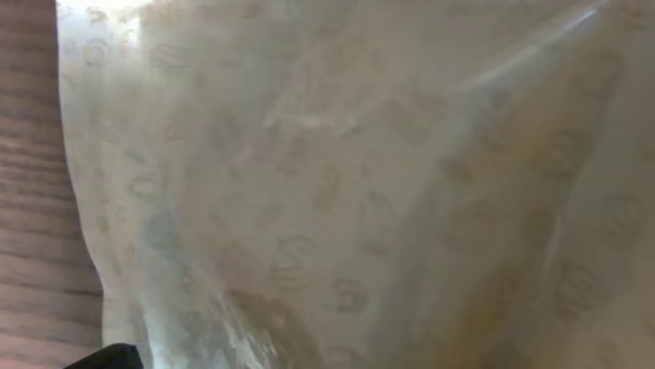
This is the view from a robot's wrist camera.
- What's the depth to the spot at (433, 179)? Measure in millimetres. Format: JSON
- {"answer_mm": 88}
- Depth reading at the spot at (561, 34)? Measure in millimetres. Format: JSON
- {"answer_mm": 86}
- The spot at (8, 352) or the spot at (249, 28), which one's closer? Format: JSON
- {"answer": "spot at (249, 28)"}
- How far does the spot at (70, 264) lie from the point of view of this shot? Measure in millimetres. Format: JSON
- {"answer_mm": 113}
